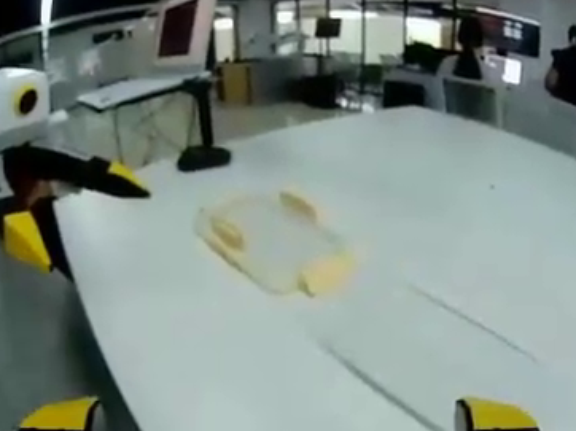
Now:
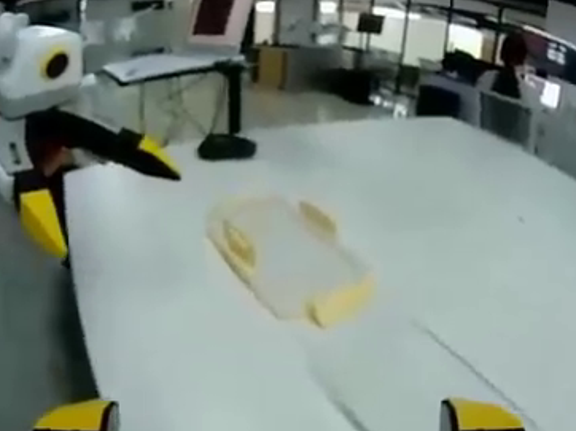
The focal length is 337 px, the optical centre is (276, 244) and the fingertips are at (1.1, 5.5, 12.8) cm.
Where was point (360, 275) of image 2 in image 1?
[347, 251]
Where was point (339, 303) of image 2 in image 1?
[329, 276]
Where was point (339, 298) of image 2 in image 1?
[329, 271]
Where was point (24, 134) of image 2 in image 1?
[3, 167]
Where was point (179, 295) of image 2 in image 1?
[178, 286]
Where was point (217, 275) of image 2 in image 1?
[209, 267]
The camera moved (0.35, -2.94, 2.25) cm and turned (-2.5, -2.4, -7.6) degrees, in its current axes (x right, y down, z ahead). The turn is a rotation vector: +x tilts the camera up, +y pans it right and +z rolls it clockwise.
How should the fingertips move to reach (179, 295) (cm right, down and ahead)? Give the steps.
Match in image 1: (178, 286)
Lens distortion: small
Without the rotation = (178, 286) rotated by (2.5, 2.4, 7.6) degrees = (190, 259)
Shift in y = 259 - 295 = -36 px
Pixels from centre = 259 - 244 = 15 px
Depth = (focal length × move down - pixels from centre × move ahead) / shift = (337 × (-2.94) - 15 × 2.25) / (-36) = (-990.78 - 33.75) / (-36) = -1024.53 / (-36) = 28.5 cm
Right of the camera ≈ -8.6 cm
Down from the camera ≈ 4.4 cm
From the fingertips = (right, down, depth) - fingertips = (-8.6, 4.4, 28.5) - (1.1, 5.5, 12.8) = (-9.7, -1.1, 15.7) cm
Between the fingers? no
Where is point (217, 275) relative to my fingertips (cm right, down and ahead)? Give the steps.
Match in image 1: (209, 267)
Lens distortion: small
Without the rotation = (209, 267) rotated by (2.5, 2.4, 7.6) degrees = (222, 244)
Shift in y = 244 - 275 = -31 px
Pixels from centre = 244 - 244 = 0 px
Depth = (focal length × move down - pixels from centre × move ahead) / shift = (337 × (-2.94) - 0 × 2.25) / (-31) = (-990.78 - 0) / (-31) = -990.78 / (-31) = 32.0 cm
Right of the camera = (x - centre x) × depth / focal length = (217 - 276) × 32.0 / 337 = -5.6 cm
Down from the camera = (y - centre y) × depth / focal length = (275 - 244) × 32.0 / 337 = 2.9 cm
From the fingertips = (right, down, depth) - fingertips = (-5.6, 2.9, 32.0) - (1.1, 5.5, 12.8) = (-6.7, -2.6, 19.2) cm
Between the fingers? no
